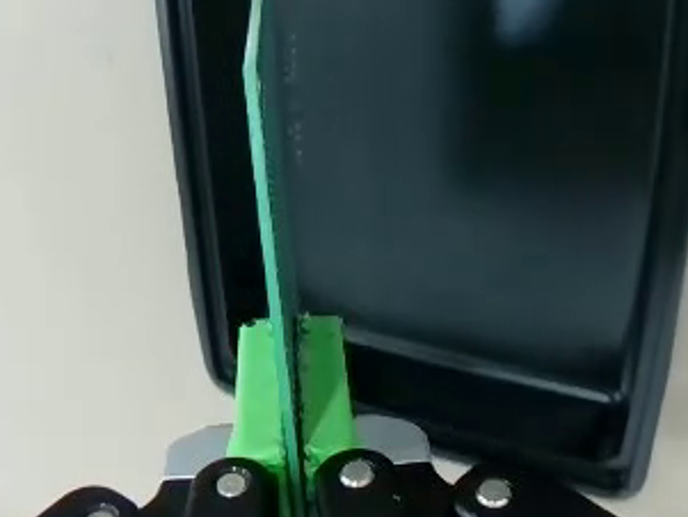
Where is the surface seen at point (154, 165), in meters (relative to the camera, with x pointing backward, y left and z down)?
(-0.272, 0.064, -0.030)

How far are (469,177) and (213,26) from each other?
0.079 m

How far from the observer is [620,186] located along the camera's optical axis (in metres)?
0.203

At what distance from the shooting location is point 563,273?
0.223 m

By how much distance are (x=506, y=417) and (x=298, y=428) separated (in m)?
0.131

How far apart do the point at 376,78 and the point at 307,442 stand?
12.4cm

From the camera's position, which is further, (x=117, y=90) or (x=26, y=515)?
(x=26, y=515)

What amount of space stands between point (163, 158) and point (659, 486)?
194 mm

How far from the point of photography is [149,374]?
33.0cm

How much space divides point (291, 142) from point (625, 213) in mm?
97

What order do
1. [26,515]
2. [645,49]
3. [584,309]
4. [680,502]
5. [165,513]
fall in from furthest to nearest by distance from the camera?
[26,515] > [680,502] > [584,309] > [645,49] > [165,513]

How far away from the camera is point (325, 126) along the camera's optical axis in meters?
0.233

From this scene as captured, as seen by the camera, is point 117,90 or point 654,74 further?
point 117,90

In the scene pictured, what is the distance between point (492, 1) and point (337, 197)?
0.077 meters

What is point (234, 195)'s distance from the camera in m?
0.233

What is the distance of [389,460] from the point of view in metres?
0.111

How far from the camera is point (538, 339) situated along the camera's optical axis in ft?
0.779

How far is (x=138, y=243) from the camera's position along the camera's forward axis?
0.965ft

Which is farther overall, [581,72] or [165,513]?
[581,72]

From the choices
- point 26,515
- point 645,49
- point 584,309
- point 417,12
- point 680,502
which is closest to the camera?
point 645,49

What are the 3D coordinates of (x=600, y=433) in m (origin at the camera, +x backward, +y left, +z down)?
(-0.225, -0.072, 0.051)

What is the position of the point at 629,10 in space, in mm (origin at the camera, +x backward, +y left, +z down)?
(-181, -68, -57)

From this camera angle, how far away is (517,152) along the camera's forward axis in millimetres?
211
